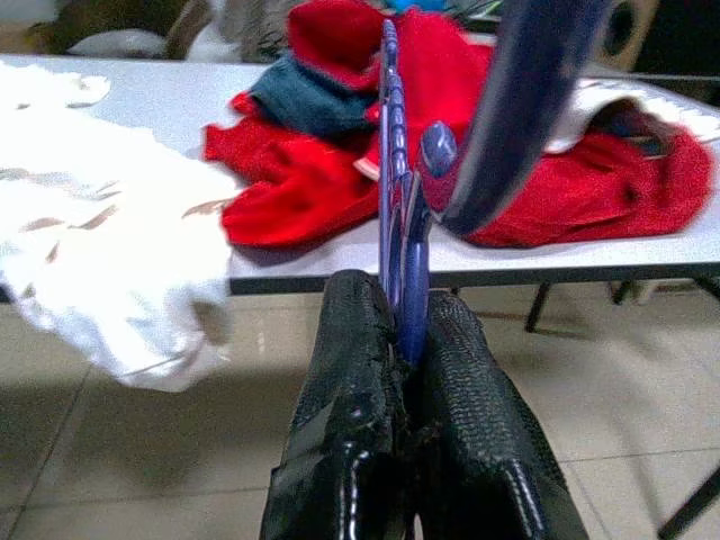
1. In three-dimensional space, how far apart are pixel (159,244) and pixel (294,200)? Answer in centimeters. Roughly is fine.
10 cm
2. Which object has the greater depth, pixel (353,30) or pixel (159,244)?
Pixel (353,30)
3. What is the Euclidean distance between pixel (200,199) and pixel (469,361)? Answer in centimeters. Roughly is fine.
34 cm
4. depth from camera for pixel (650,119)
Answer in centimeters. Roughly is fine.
42 cm
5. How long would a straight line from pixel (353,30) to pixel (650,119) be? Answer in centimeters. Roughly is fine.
29 cm
